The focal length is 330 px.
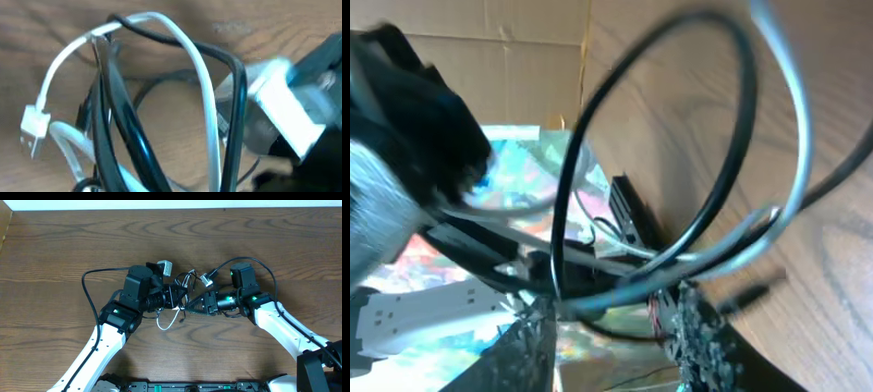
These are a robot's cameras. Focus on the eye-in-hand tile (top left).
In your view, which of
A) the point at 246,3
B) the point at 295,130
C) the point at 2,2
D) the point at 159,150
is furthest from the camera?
the point at 246,3

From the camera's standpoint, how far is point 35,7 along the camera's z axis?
30.6 centimetres

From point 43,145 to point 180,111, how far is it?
150 mm

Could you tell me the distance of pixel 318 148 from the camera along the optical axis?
150 millimetres

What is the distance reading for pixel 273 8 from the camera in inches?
22.13

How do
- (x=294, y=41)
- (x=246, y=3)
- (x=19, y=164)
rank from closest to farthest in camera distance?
(x=19, y=164) → (x=246, y=3) → (x=294, y=41)

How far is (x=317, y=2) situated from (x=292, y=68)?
2.111ft

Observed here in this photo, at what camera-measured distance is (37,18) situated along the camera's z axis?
0.30m

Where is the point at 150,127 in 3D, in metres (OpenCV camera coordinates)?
(-0.020, 0.033, 0.345)

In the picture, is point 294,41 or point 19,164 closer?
point 19,164

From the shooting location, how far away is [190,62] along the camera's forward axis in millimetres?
404

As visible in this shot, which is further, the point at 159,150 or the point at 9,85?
the point at 159,150

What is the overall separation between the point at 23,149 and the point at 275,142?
204mm

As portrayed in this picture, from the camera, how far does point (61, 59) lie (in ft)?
0.99

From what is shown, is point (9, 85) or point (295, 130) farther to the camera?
point (9, 85)

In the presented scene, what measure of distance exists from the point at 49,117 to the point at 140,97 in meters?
0.09

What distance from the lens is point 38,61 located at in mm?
294

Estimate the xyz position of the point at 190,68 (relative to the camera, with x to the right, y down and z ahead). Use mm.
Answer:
(25, -32, 402)

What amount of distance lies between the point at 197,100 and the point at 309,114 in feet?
0.88

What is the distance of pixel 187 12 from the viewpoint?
42.4 cm

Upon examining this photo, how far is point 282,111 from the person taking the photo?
129 mm

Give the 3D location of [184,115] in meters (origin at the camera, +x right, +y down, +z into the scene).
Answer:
(0.016, 0.022, 0.377)

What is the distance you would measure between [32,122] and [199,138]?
0.18 metres
